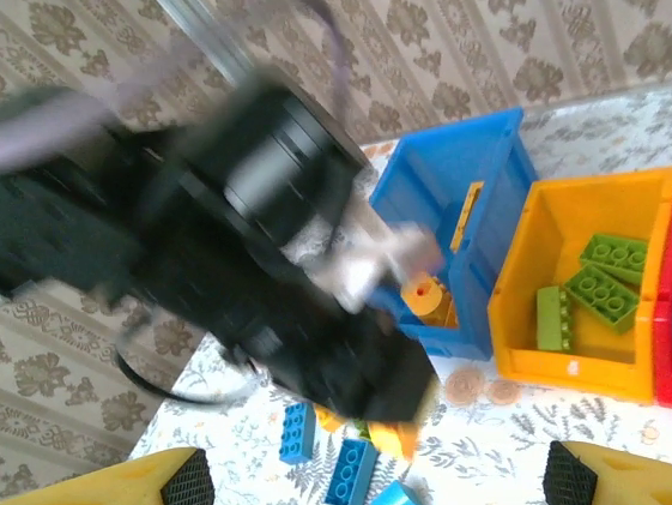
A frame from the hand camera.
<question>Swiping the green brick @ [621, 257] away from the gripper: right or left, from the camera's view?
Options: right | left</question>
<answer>right</answer>
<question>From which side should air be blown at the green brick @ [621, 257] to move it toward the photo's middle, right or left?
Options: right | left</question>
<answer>right</answer>
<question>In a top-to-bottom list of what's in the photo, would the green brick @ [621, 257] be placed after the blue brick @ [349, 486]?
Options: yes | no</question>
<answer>no</answer>
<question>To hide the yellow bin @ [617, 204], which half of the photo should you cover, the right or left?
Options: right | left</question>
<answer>right</answer>
